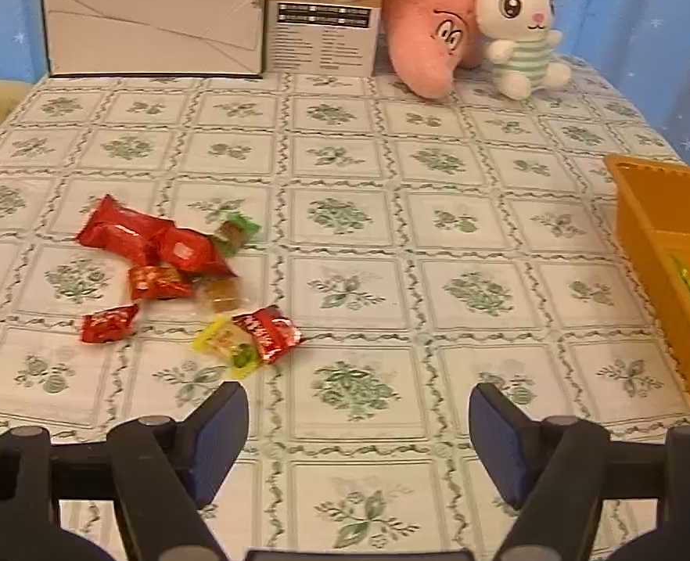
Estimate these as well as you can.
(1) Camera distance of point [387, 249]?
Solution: Approx. 469 mm
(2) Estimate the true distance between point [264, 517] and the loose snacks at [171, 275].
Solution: Approx. 184 mm
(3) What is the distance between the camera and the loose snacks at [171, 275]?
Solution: Approx. 400 mm
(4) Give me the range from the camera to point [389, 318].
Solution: Approx. 415 mm
